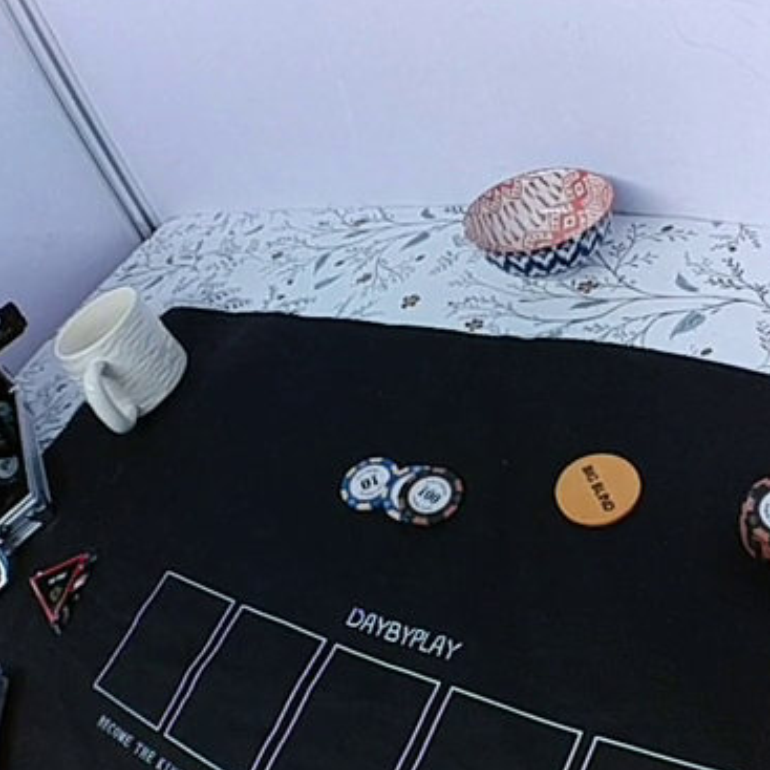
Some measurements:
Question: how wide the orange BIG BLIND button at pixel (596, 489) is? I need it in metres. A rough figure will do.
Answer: 0.05 metres

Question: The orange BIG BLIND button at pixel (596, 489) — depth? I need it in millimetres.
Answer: 400 millimetres

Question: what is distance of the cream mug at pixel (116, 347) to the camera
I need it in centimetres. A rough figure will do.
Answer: 53 centimetres

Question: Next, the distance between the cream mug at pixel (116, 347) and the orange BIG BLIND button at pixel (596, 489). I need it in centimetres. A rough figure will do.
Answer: 40 centimetres

